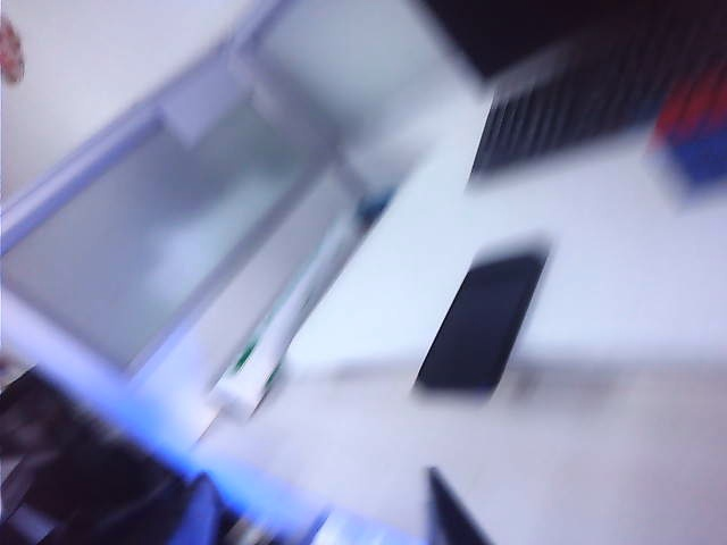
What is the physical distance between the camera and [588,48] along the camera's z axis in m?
0.543

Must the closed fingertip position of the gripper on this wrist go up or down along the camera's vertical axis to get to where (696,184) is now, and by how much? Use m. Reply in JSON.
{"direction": "up", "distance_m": 0.102}

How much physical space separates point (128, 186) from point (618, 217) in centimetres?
73.0

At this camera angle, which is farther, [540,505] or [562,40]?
[562,40]

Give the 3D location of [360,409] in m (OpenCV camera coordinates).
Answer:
(-0.011, 0.156, 0.583)

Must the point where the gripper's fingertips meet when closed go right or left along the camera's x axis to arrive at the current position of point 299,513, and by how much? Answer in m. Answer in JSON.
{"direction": "left", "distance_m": 0.062}

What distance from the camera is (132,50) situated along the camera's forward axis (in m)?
0.942

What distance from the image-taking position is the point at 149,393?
2.599ft

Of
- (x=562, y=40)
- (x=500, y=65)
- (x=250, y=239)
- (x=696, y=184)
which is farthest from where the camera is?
(x=250, y=239)

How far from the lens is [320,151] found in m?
1.037

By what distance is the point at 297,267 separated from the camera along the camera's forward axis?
0.926 m

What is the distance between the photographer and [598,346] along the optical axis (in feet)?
1.137

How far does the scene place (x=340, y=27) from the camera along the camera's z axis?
0.813m

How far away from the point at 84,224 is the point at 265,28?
440 mm

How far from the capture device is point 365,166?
988 mm

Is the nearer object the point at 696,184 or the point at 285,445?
the point at 696,184

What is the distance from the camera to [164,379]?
808 mm

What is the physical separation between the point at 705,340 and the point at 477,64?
439 millimetres

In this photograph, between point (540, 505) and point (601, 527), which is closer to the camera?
point (601, 527)

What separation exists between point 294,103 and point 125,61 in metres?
0.308

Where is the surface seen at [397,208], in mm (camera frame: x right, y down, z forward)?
(43, -100, 824)

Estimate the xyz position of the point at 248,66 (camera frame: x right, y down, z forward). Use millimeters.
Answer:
(-230, -386, 979)

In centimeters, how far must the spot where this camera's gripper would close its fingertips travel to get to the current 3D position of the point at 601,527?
29.1

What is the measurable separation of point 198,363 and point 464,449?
540 mm

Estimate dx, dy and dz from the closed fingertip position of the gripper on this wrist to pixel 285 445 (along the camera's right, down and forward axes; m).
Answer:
(-0.094, 0.176, 0.535)

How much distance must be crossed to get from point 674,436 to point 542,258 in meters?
0.184

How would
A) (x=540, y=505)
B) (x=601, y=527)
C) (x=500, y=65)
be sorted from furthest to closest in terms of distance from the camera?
(x=500, y=65), (x=540, y=505), (x=601, y=527)
